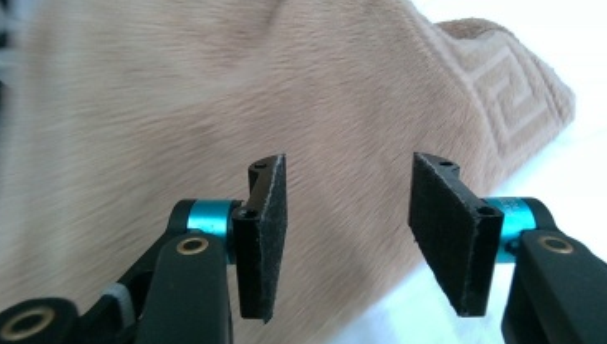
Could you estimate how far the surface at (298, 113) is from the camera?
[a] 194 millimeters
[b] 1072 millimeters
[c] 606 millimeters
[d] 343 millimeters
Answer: a
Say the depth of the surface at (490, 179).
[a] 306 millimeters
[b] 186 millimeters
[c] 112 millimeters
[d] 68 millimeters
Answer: b
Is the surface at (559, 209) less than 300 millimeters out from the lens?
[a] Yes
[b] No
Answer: a
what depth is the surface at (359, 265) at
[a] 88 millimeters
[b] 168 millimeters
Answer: b
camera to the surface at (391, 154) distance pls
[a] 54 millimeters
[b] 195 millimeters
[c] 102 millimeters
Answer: b
